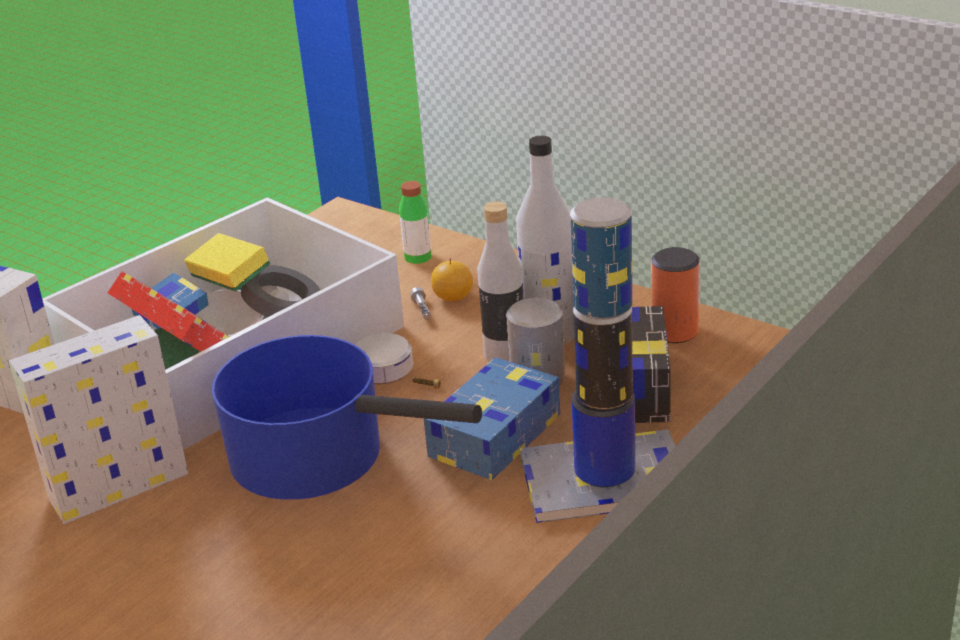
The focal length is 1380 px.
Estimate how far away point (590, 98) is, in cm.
229.3
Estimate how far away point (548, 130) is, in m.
2.381
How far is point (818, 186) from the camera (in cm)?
210.4
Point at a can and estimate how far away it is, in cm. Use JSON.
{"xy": [603, 360], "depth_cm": 155.1}
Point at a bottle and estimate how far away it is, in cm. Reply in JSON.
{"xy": [414, 224], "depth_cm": 214.6}
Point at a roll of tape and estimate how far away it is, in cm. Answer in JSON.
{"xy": [280, 280], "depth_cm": 204.7}
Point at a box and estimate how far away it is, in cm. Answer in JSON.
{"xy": [504, 421], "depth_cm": 169.7}
